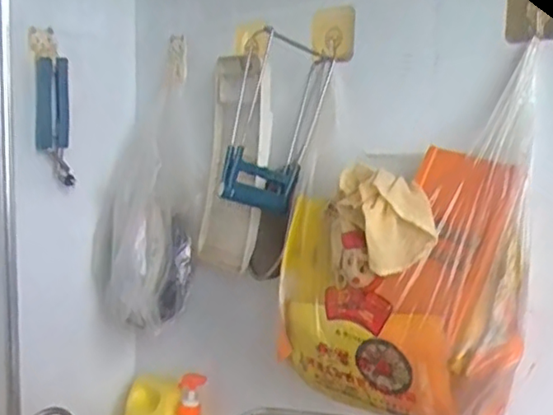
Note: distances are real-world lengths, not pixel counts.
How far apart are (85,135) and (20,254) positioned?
0.18m

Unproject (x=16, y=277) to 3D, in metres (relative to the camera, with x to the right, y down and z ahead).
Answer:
(-0.362, 0.098, 0.854)

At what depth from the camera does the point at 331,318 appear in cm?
57.1

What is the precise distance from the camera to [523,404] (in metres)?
0.54

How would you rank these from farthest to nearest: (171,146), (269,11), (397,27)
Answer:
(171,146) → (269,11) → (397,27)

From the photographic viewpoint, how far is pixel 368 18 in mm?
630

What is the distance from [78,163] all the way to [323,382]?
17.44 inches

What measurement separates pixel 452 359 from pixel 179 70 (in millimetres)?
503

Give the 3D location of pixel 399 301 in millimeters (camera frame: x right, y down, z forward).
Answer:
(104, 80, 522)

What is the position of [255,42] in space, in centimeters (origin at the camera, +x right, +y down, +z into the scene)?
(-2.2, -17.2, 64.8)

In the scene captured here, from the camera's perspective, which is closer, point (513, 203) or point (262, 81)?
point (513, 203)

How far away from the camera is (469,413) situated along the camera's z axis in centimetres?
52.3

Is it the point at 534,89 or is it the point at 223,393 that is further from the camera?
the point at 223,393

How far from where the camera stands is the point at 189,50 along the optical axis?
2.608ft

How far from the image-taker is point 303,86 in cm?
67.8

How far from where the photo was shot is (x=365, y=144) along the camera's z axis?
2.072ft

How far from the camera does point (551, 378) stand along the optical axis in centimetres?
53.5

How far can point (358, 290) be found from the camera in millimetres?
547

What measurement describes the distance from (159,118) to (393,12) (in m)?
0.34

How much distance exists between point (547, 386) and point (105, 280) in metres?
0.56

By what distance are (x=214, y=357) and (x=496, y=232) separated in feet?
1.51

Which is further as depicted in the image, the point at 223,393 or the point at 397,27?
the point at 223,393

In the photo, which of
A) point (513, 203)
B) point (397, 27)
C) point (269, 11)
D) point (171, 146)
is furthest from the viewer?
point (171, 146)
